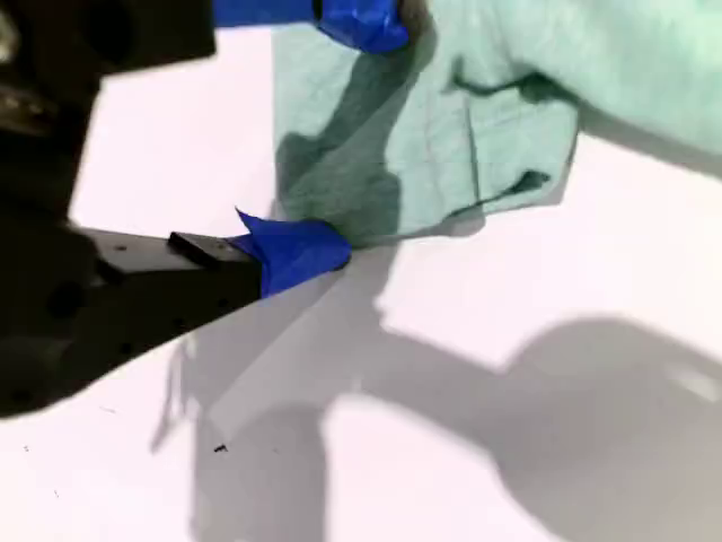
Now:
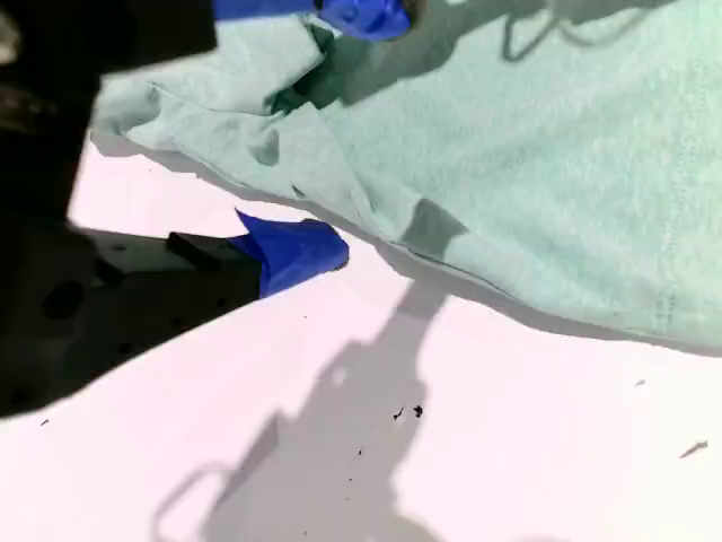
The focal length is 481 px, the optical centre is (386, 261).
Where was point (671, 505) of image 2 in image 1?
out of view
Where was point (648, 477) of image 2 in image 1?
out of view
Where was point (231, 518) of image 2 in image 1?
out of view
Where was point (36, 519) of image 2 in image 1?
out of view
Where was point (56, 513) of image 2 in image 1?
out of view
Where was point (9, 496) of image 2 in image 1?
out of view
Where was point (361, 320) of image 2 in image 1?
out of view
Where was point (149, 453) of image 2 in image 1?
out of view
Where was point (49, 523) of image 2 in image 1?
out of view
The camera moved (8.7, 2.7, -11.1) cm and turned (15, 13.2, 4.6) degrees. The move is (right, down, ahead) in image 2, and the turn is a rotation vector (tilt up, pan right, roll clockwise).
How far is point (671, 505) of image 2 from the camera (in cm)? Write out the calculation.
In image 1: out of view, so can't triangulate
Estimated depth ≈ 11.8 cm
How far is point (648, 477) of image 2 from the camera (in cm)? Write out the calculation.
In image 1: out of view, so can't triangulate
Estimated depth ≈ 12.2 cm
